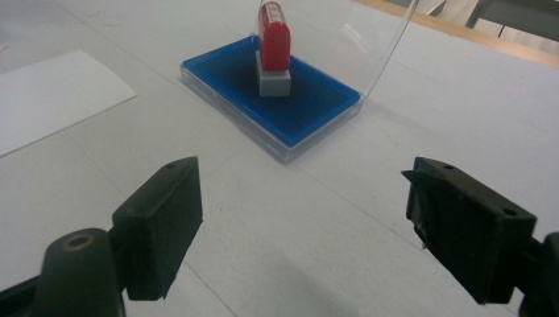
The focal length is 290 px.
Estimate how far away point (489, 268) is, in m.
0.068
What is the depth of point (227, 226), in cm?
16.7
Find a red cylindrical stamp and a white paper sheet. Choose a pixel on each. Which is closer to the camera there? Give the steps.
Red cylindrical stamp: pixel (274, 35), depth ≈ 19.3 cm
White paper sheet: pixel (58, 90), depth ≈ 24.0 cm
Depths: 19.3 < 24.0
Closer: red cylindrical stamp
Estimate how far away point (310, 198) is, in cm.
18.3
